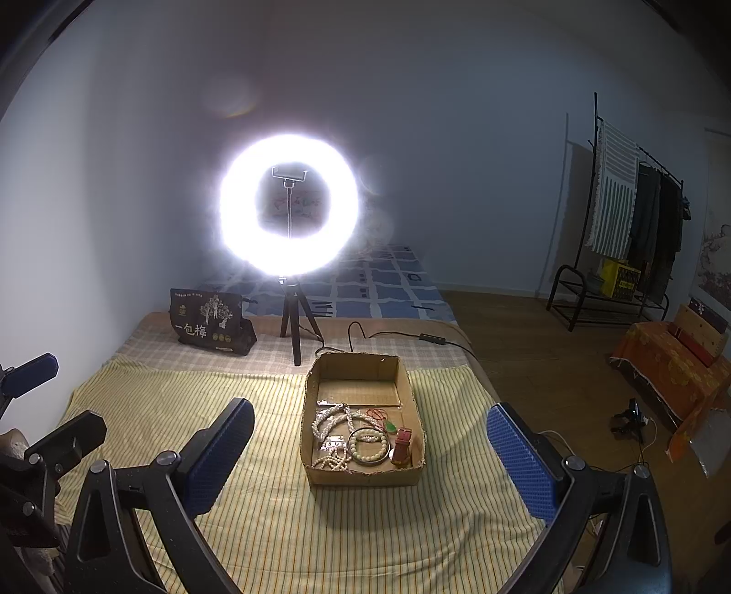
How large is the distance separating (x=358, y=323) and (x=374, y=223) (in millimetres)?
676

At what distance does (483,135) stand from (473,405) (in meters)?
1.774

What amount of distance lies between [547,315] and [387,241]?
1256 millimetres

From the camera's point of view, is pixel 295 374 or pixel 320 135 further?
pixel 320 135

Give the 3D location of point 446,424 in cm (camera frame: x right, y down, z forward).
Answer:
(14.2, 19.3, 47.1)

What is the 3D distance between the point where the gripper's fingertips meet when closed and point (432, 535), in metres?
0.311

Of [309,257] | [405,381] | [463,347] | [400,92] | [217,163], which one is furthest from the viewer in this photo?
[400,92]

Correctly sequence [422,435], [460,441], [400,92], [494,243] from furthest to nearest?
[494,243] > [400,92] > [460,441] > [422,435]

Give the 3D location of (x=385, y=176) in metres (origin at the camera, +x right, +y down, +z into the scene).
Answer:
(0.111, -0.887, 1.609)

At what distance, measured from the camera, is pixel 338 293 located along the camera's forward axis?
102.0 cm

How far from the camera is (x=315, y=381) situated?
52.1 cm

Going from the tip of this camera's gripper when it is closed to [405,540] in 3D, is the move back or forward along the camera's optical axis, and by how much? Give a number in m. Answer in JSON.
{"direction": "forward", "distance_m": 0.152}

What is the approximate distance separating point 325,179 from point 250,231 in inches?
7.19

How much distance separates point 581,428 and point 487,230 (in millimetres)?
1430

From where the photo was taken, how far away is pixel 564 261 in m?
1.874

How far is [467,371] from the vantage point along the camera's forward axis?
1.973ft

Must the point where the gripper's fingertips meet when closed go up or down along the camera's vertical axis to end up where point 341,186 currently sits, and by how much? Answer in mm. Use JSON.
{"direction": "up", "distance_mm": 284}

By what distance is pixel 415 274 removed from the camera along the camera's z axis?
127.7 centimetres

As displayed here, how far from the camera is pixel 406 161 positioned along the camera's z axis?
1.566 metres

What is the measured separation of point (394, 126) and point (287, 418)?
1718 mm

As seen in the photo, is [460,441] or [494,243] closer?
[460,441]

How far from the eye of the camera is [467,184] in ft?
5.361

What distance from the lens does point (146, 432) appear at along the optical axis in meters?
0.370

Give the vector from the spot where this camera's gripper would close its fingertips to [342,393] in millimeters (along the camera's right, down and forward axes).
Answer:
(-50, 108, 399)

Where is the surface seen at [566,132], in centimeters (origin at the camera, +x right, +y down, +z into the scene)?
(151.6, -141.4, 138.5)

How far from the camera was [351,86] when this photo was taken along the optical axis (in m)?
1.309

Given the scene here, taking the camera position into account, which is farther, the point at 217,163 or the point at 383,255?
the point at 383,255
